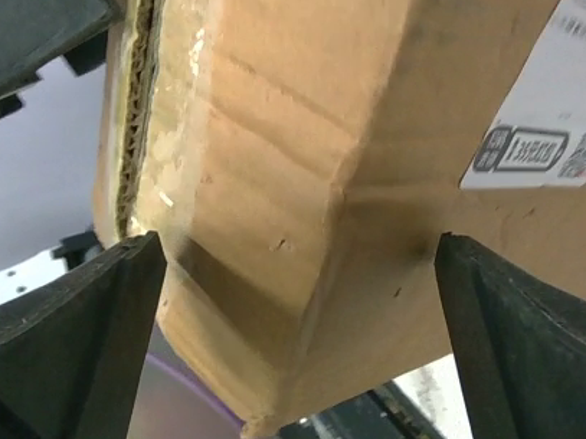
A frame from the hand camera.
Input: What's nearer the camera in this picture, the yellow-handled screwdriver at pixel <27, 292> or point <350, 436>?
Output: not in the image
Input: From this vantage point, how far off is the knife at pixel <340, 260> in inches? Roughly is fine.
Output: no knife in this image
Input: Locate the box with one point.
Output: <330, 13>
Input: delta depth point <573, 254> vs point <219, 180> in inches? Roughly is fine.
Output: around 3 in
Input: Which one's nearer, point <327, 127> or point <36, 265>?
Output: point <327, 127>
